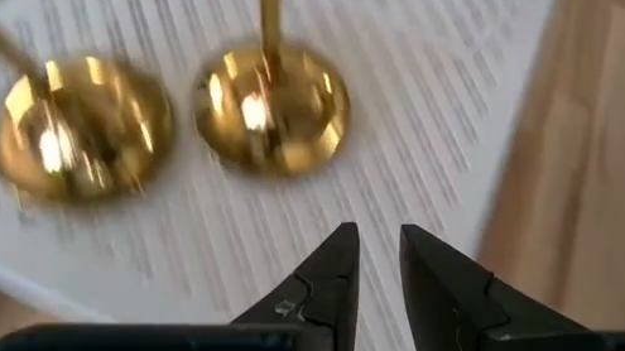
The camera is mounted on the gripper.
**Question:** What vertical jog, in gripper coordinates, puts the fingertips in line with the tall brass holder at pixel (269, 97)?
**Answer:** The up/down offset of the tall brass holder at pixel (269, 97) from the tool axis, in the gripper's own frame, is 3.1 centimeters up.

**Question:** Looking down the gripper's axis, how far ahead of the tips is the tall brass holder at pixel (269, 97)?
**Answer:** 7.0 centimeters more.

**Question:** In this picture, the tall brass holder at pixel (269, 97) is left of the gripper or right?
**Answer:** For the tall brass holder at pixel (269, 97), it's left.

